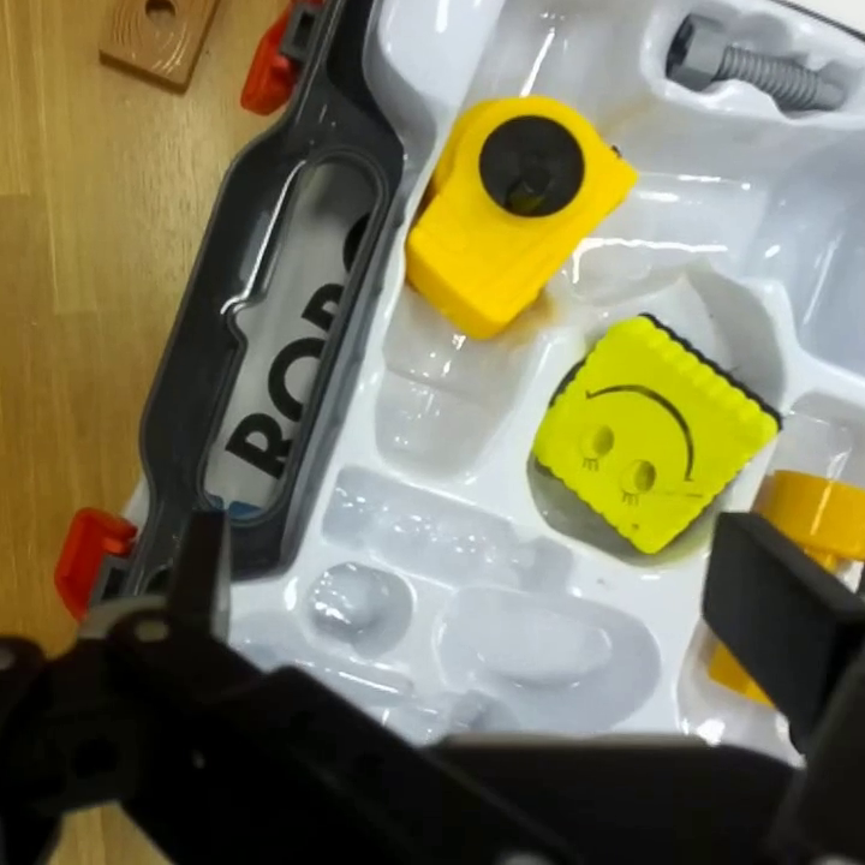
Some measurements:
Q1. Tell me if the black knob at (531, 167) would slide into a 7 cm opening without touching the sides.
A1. Yes

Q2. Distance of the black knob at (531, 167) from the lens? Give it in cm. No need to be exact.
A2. 25 cm

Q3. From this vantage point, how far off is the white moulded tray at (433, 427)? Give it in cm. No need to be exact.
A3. 26 cm

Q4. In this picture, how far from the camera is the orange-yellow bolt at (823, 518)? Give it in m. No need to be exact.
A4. 0.25 m

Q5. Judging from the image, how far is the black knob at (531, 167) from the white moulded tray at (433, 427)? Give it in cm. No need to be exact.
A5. 8 cm

